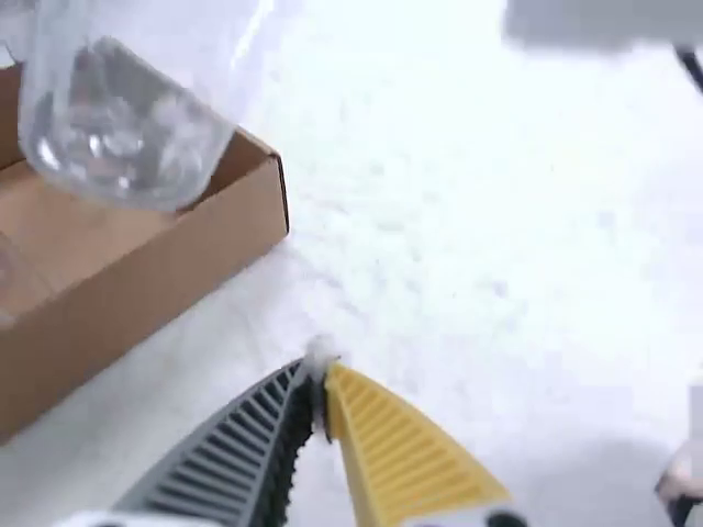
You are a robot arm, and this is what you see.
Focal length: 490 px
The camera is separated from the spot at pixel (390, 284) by 23.9 centimeters.
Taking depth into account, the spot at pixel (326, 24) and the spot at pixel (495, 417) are 34.8 centimeters apart.
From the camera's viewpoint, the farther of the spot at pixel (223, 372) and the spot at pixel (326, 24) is the spot at pixel (326, 24).
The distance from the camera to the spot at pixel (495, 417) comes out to 19.8 centimeters.
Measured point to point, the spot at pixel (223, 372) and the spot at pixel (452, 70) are 27.4 centimeters apart.
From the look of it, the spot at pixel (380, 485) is 9.0 centimeters from the camera.
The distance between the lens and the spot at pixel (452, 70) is 36.4 centimeters.
